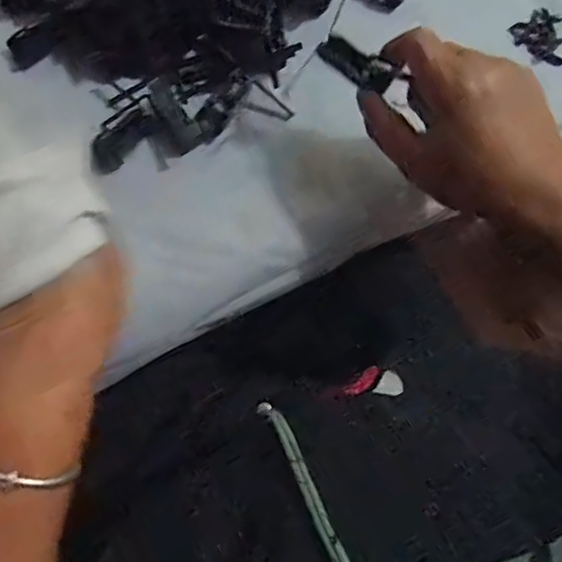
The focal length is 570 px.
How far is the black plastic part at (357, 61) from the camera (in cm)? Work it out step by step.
Opposite edges: (329, 35), (408, 80)
True size ≈ 5.3 cm
Size in the image = √((408 − 329)² + (80 − 35)²) = 91 px
Distance from the camera = focal length × true size ÷ size in the image = 570 × 5.3 ÷ 91 = 33.2 cm
